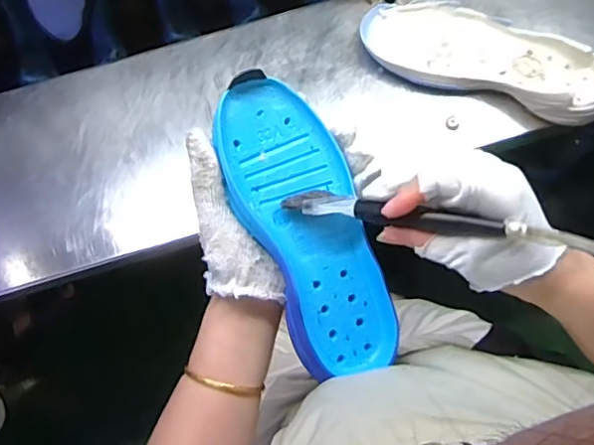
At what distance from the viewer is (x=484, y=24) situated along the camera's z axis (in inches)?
25.71

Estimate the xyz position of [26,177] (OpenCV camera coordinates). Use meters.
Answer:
(-0.316, -0.053, 0.665)

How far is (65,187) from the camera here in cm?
65.8

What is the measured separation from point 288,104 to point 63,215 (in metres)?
0.362

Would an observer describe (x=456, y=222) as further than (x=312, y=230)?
No

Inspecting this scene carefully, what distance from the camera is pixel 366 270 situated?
419 millimetres

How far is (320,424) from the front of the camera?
33.5 cm

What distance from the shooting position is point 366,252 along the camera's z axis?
415mm

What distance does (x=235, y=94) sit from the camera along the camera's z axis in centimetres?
39.7

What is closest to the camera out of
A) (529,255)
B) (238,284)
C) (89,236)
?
(529,255)

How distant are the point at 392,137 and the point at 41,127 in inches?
16.25

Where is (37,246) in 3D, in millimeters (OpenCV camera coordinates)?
(-296, 28, 649)

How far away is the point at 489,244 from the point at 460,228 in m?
0.020

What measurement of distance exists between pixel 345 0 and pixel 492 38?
186 mm

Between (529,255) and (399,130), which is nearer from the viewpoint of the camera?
(529,255)

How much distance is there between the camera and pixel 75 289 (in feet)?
4.482

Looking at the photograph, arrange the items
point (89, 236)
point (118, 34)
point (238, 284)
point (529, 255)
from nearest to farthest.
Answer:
1. point (529, 255)
2. point (238, 284)
3. point (89, 236)
4. point (118, 34)

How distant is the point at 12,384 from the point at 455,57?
0.740m

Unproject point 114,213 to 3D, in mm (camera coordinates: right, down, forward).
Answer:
(-209, -11, 652)

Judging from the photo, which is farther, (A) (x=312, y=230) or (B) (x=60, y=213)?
(B) (x=60, y=213)

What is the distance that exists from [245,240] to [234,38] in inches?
14.72

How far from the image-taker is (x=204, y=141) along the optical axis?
0.392m

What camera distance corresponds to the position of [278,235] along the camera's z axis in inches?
16.02
